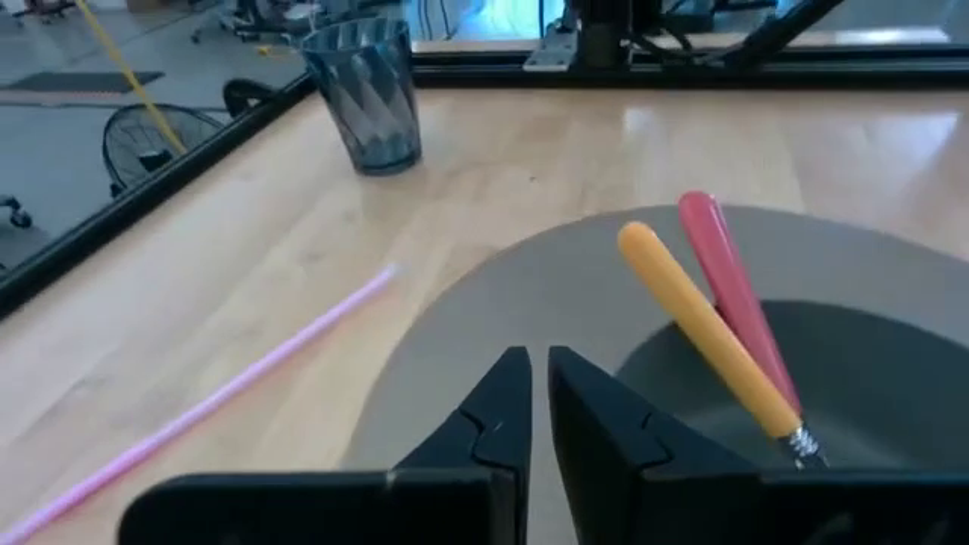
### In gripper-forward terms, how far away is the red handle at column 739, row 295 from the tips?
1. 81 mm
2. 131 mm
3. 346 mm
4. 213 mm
1

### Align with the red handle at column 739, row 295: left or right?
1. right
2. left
1

